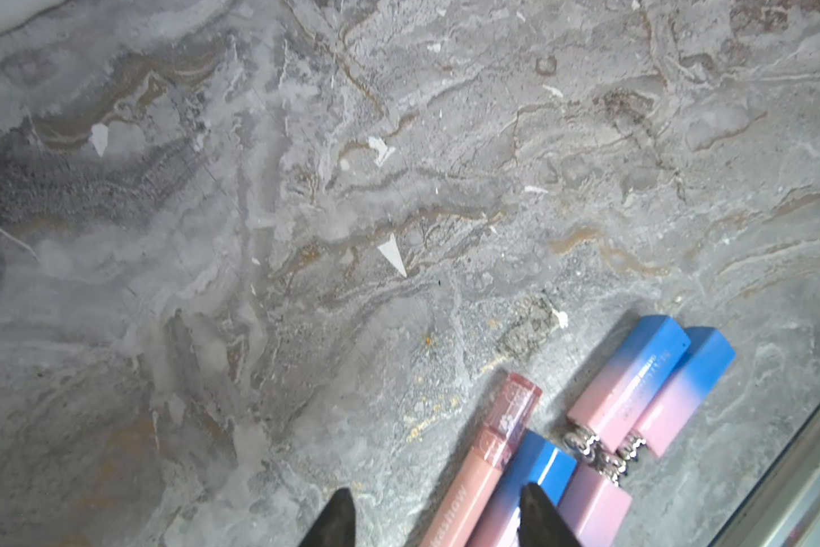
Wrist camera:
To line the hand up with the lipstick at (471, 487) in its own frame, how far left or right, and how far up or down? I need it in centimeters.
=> Right 1.5 cm / down 6.1 cm.
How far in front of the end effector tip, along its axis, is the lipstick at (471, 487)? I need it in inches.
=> About 1.9 in.
